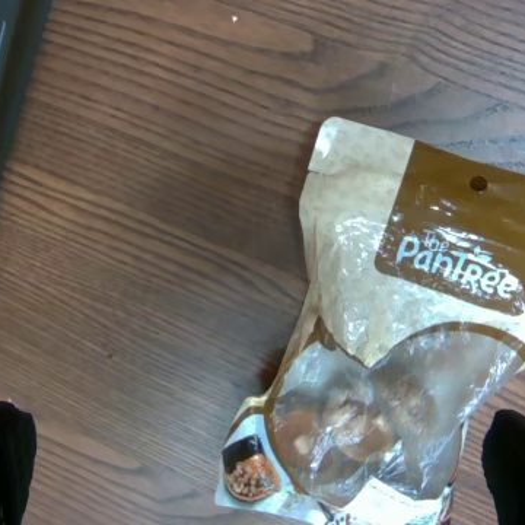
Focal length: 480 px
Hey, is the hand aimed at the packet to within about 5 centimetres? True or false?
false

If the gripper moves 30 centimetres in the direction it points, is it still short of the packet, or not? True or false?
false

